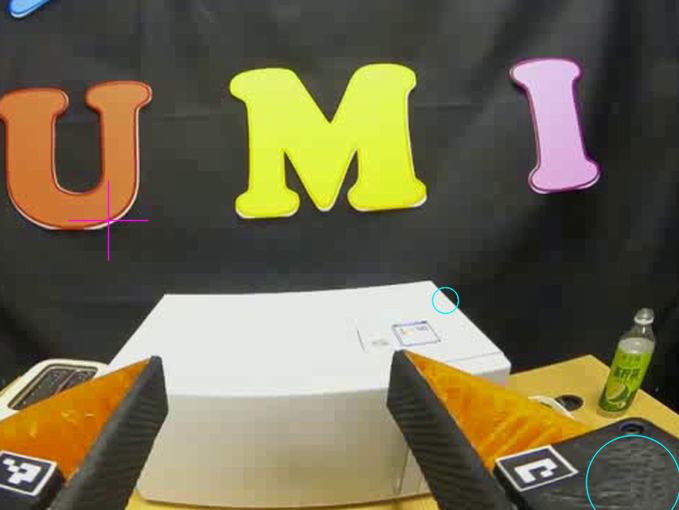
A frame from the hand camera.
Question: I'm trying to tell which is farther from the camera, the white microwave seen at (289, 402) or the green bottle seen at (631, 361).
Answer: the green bottle

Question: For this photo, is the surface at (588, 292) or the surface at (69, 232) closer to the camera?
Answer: the surface at (69, 232)

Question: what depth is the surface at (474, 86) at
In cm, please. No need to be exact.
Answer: 79 cm

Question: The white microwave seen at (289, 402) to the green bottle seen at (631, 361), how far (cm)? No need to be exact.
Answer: 50 cm

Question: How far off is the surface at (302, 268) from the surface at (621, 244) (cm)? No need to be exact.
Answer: 68 cm

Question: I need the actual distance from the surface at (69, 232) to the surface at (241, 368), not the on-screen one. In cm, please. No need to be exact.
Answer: 50 cm

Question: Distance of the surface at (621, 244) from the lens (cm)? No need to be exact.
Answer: 86 cm

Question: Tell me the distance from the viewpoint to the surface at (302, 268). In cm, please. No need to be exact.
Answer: 81 cm

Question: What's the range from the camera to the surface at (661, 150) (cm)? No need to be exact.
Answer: 80 cm

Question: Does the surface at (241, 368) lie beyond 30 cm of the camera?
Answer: yep

